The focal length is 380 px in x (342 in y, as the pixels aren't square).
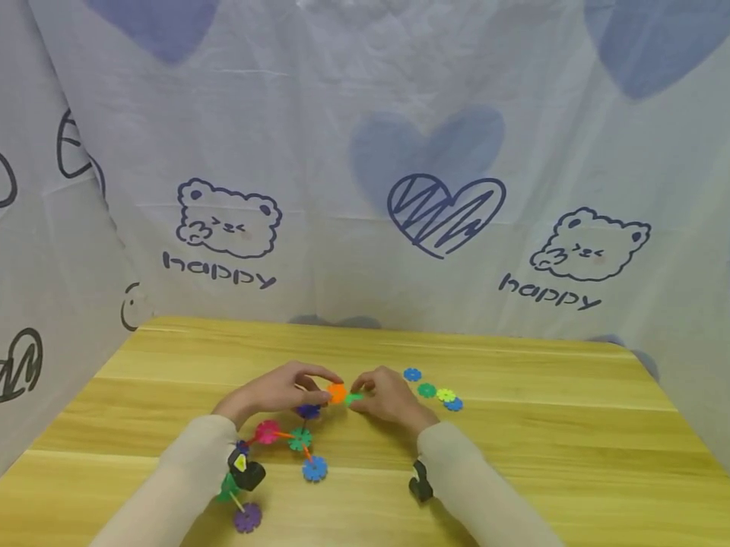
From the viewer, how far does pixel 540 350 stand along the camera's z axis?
2.491 feet

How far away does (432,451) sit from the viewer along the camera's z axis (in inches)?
17.60

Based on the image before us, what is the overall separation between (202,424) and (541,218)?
1.936 feet

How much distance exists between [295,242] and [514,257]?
0.391 m

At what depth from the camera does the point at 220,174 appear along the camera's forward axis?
608 mm

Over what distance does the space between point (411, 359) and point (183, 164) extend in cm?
54.0

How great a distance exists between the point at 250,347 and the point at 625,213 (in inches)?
28.06

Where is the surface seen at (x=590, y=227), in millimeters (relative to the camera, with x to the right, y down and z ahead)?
(378, -85, 628)

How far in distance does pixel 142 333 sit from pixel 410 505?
594 mm

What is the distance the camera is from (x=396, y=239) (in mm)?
656

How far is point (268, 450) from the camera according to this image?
1.817 ft

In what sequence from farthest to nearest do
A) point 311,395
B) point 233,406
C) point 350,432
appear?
point 350,432, point 311,395, point 233,406

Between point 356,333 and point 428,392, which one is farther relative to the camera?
point 356,333

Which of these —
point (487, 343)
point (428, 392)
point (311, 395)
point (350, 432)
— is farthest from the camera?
point (487, 343)

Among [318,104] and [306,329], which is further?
[306,329]

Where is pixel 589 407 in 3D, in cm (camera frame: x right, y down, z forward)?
(38.2, 25.3, 63.7)

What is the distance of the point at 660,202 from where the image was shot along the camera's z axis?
23.35 inches

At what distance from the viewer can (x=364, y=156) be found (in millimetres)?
561

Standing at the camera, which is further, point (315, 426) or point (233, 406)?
point (315, 426)

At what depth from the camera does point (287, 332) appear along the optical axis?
78.4 centimetres

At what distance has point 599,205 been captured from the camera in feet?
1.990

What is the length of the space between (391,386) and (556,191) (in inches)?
16.65

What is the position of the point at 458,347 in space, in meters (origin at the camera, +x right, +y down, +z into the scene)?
(0.189, 0.165, 0.764)
